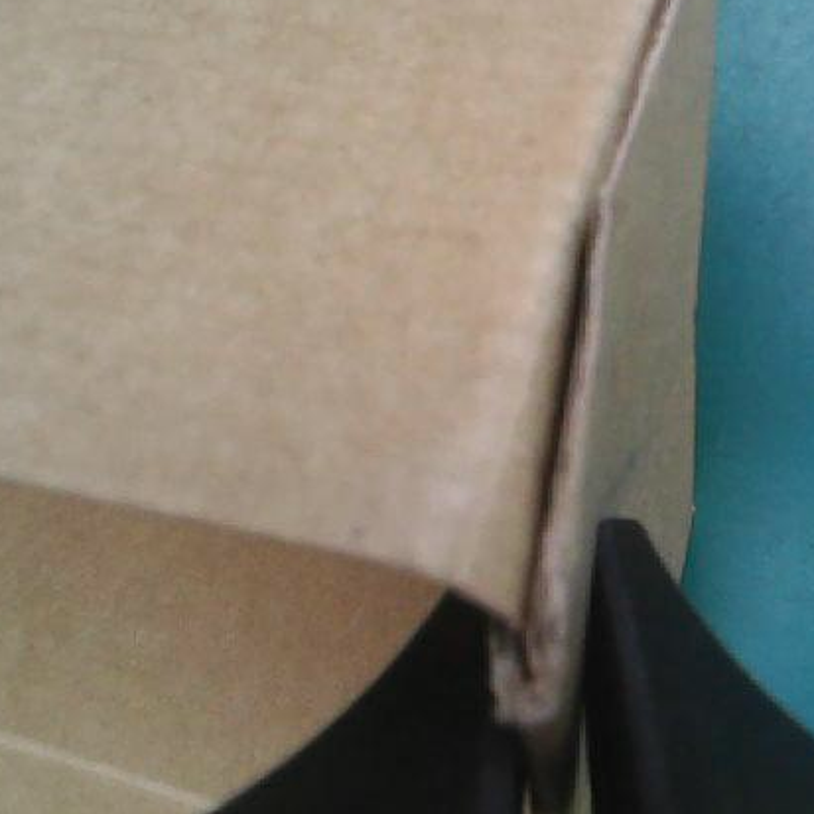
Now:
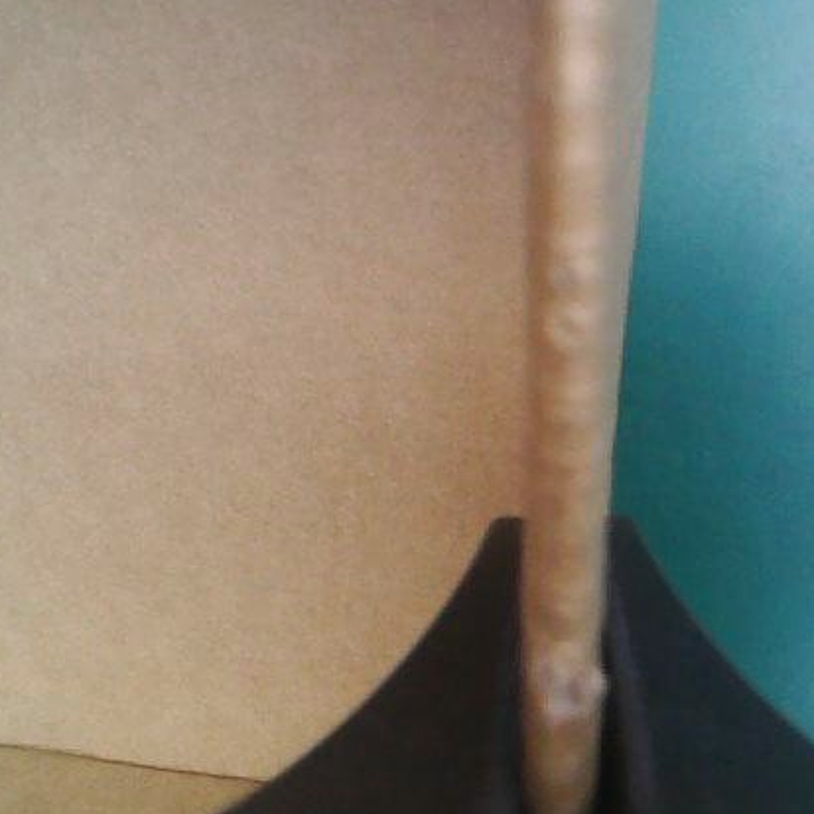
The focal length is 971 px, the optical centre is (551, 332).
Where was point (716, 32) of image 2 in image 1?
out of view
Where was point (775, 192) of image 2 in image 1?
out of view
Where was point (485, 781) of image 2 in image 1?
on the gripper
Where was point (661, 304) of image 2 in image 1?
[787, 117]
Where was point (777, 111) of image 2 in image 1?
out of view
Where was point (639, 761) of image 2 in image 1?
on the gripper
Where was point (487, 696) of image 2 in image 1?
on the gripper
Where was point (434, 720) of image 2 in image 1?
on the gripper
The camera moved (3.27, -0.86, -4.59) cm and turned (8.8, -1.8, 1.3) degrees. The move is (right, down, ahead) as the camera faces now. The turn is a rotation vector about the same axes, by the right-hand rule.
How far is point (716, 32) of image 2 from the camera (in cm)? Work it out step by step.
Same point in image 1: out of view, so can't triangulate
Estimated depth: about 28.8 cm
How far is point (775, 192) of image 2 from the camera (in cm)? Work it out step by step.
Same point in image 1: out of view, so can't triangulate
Estimated depth: about 28.2 cm
